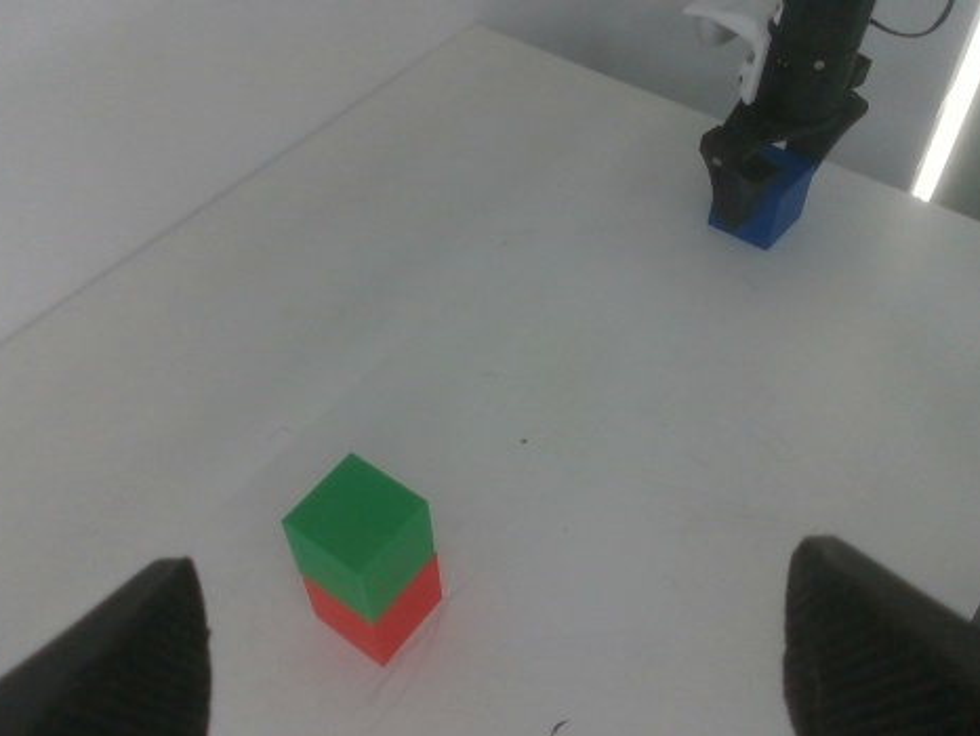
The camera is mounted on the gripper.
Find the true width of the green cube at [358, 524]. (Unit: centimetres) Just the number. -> 6.5
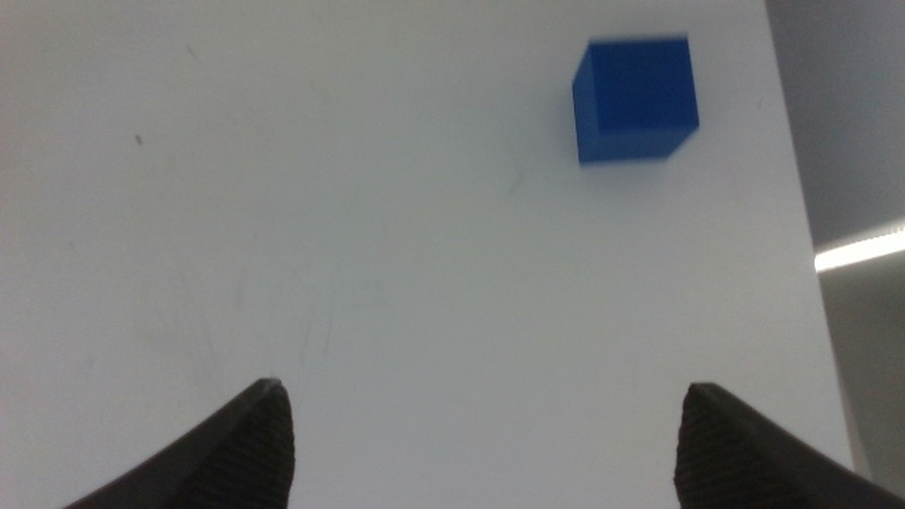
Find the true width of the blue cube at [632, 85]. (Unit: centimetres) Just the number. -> 6.2
